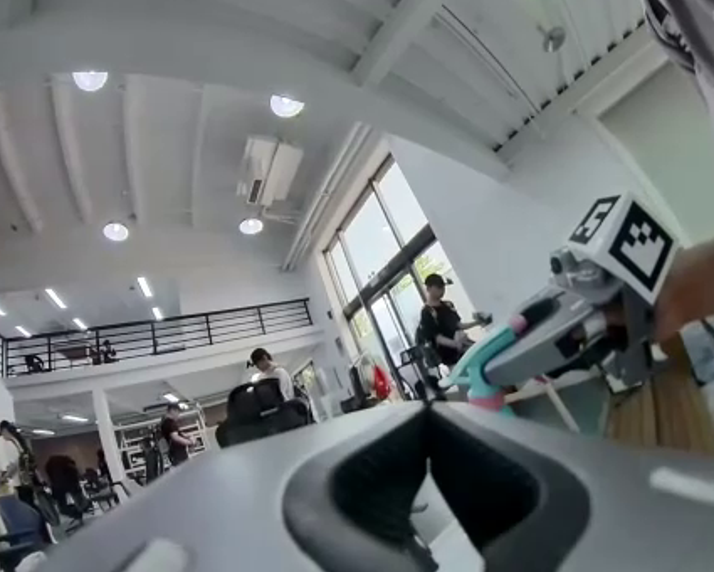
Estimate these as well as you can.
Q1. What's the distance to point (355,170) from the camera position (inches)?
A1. 189.5 in

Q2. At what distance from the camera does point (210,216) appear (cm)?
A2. 619.5 cm

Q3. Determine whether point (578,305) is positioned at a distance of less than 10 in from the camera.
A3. Yes

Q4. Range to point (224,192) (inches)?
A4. 225.8 in

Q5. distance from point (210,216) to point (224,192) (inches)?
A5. 33.1 in

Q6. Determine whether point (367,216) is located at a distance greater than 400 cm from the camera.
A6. Yes

